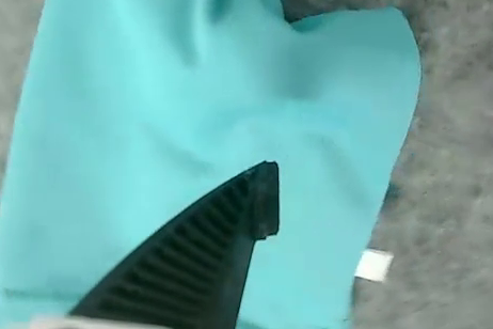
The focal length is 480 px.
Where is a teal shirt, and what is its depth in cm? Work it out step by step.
Pixel: (196, 110)
Edge pixels: (18, 107), (382, 204)
Size in pixels = sqrt((382 - 18)^2 + (204 - 107)^2) = 377 px
Real size ≈ 14.2 cm
Distance from the camera = focal length * real size / size in pixels = 480 * 14.2 / 377 = 18.1 cm
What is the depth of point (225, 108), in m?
0.176
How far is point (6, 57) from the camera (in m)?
0.188
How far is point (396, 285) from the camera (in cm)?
21.7
